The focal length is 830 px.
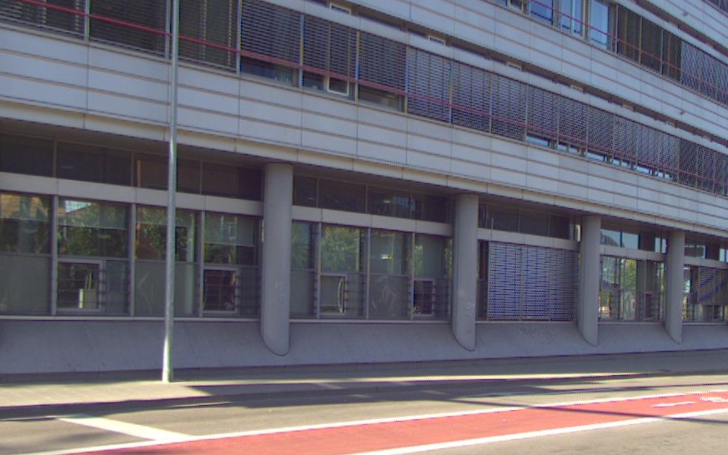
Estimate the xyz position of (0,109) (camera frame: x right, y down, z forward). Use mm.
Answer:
(-5967, -1852, 13751)

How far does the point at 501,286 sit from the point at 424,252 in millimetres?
2875

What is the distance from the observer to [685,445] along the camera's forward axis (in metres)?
9.51

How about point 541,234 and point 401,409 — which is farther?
point 541,234

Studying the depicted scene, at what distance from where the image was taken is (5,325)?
14362 mm

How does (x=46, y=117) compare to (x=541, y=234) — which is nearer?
(x=46, y=117)

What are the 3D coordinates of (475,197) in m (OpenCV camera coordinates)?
(2.87, -0.73, 21.52)

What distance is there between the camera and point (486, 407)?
12877mm

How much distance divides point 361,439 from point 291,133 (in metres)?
9.04

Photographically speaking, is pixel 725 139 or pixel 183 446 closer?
pixel 183 446

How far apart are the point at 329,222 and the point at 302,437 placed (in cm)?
1028

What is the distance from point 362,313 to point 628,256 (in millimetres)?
12333

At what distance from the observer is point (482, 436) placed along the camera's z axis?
9871 mm

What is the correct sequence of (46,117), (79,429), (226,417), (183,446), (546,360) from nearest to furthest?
(183,446), (79,429), (226,417), (46,117), (546,360)

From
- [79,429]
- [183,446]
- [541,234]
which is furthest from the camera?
[541,234]

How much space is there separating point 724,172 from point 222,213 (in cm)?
2127

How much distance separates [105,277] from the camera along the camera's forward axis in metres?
15.9

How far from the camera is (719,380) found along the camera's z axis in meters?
19.6

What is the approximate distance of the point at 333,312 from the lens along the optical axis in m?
19.3

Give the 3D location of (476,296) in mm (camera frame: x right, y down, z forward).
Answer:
(3121, 1830, 22829)

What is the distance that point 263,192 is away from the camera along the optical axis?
18.1m

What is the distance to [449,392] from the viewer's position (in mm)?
15213

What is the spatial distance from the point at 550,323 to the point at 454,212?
5058 millimetres
